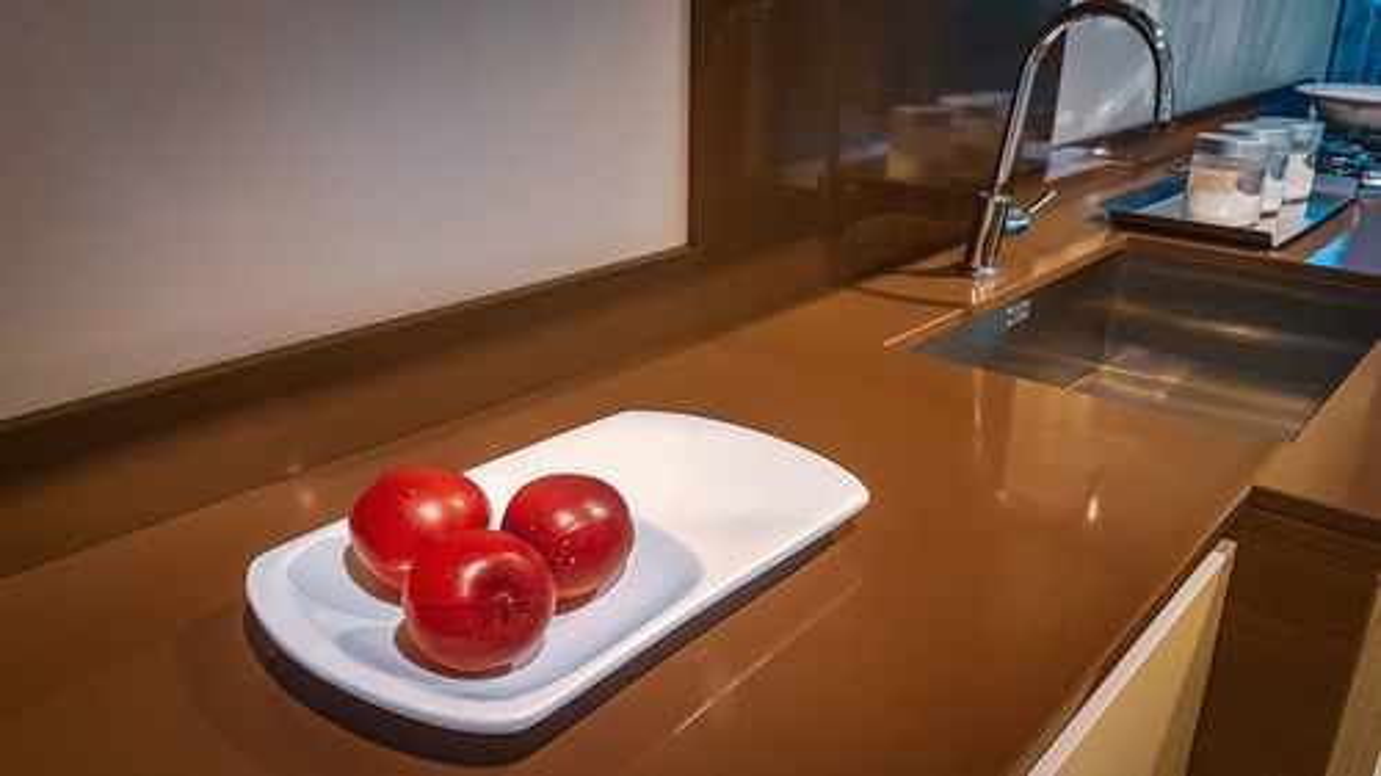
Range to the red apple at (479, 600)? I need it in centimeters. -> 75.0 cm
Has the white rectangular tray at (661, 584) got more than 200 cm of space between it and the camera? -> nope
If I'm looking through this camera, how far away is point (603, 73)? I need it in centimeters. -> 111.9 cm
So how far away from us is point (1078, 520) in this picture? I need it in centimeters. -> 95.4 cm
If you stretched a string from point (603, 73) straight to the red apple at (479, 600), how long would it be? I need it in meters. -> 0.495 m
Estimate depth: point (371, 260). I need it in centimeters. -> 100.2 cm
